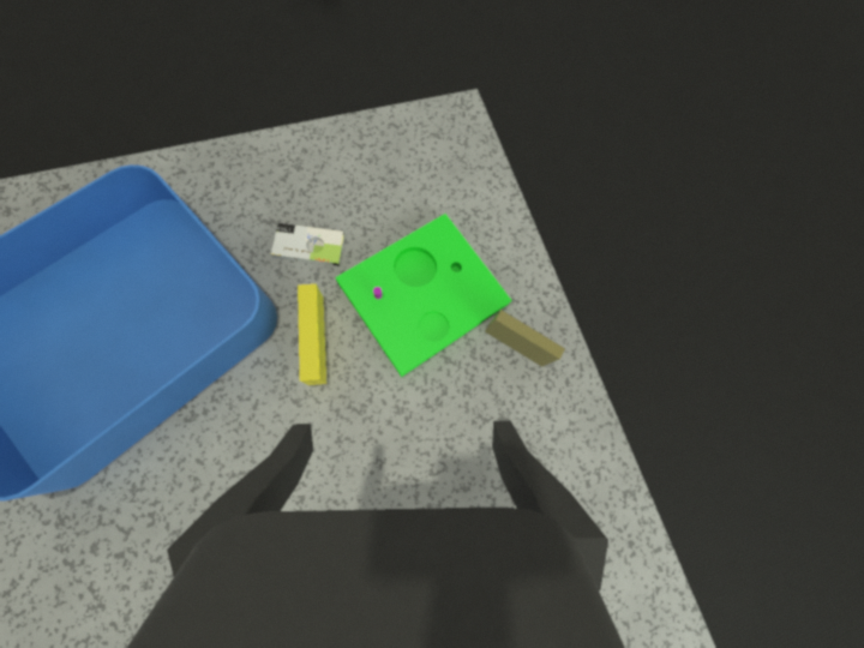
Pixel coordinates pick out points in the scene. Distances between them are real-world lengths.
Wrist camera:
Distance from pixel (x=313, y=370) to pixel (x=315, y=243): 16 cm
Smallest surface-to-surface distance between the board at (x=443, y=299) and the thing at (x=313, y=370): 2 cm
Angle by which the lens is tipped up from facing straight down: 16°
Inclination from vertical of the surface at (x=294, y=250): 89°
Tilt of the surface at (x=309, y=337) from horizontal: 0°
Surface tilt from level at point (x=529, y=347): 89°
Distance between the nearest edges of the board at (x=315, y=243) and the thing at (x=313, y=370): 4 cm
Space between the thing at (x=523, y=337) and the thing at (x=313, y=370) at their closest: 18 cm
